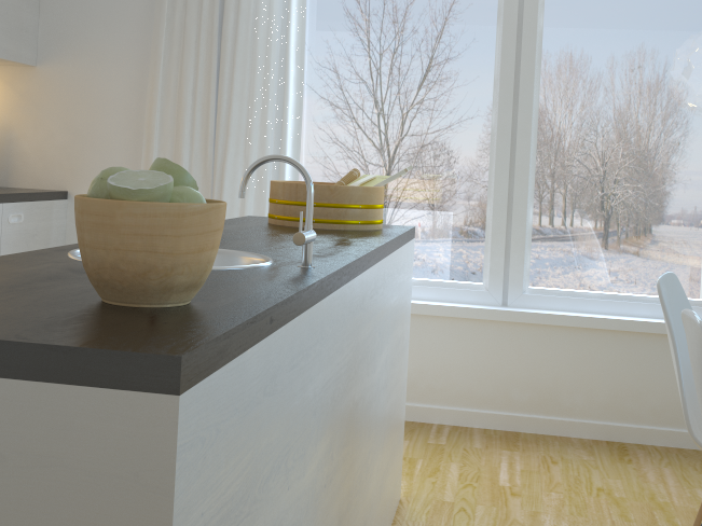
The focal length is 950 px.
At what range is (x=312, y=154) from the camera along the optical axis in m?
4.51

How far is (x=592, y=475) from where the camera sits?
3.80 metres

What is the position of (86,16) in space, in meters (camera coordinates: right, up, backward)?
(-1.28, 1.19, -4.53)

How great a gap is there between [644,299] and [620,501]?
43.2 inches

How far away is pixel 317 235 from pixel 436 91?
192 cm

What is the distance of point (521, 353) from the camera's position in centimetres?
434

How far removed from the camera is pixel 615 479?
3778 millimetres

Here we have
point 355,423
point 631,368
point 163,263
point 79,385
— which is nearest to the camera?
point 79,385

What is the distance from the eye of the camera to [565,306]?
171 inches

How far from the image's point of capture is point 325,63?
4458 millimetres

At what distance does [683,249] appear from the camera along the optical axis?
4271mm

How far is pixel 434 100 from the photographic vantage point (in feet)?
14.4

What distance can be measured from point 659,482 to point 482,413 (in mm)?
870

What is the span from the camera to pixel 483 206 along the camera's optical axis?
440cm

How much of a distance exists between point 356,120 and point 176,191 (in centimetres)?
324

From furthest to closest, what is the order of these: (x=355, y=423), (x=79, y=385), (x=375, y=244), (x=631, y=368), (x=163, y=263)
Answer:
(x=631, y=368) > (x=375, y=244) > (x=355, y=423) > (x=163, y=263) > (x=79, y=385)

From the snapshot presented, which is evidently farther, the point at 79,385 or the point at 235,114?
the point at 235,114

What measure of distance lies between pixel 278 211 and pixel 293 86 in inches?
58.6

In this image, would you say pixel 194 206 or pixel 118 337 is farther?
pixel 194 206

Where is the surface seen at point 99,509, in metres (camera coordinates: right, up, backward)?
(-0.26, -0.25, -1.01)

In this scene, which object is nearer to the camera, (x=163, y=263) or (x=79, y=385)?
(x=79, y=385)

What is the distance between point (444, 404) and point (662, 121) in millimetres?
1609

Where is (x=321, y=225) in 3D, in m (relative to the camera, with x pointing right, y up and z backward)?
(-0.09, 0.12, -2.95)
